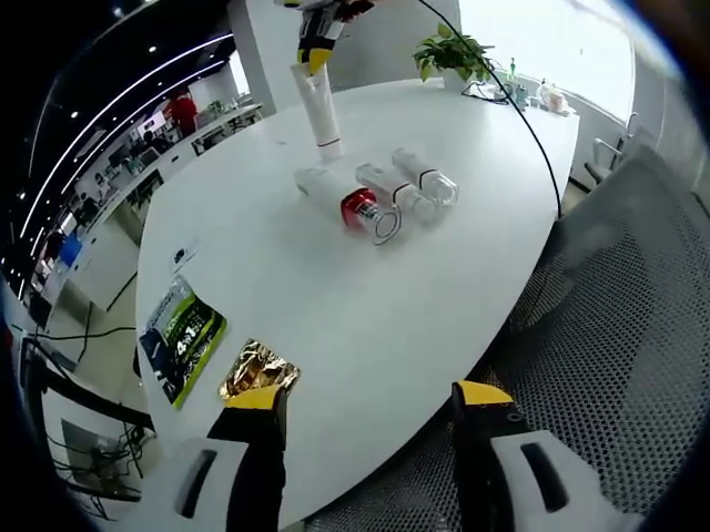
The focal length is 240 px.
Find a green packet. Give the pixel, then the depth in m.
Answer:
[183, 334], 0.197 m

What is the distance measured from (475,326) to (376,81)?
3286 millimetres

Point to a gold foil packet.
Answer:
[257, 369]

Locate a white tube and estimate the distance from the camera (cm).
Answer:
(317, 105), 28.4 cm

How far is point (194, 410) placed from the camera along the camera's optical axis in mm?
149

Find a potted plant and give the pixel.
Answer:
(450,50)

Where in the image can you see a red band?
(344,202)

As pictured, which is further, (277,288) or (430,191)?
(430,191)

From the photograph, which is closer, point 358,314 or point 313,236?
point 358,314

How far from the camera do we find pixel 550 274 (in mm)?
189

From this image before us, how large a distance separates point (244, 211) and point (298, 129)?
401 mm

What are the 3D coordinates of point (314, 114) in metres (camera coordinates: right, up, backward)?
(-0.082, 0.261, -0.295)

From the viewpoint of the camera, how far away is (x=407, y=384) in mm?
152

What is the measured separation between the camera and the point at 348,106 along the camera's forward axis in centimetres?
64.5

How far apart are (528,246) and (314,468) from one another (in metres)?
0.28

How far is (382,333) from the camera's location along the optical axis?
17.7cm

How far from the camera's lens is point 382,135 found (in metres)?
0.41

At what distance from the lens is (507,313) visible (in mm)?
169

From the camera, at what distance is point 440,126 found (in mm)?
424

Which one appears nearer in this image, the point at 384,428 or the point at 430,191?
the point at 384,428

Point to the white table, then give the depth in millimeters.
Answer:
(333, 309), 195 millimeters

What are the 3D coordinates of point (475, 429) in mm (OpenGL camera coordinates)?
(40, -55, -67)

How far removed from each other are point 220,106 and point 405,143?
4.78 m
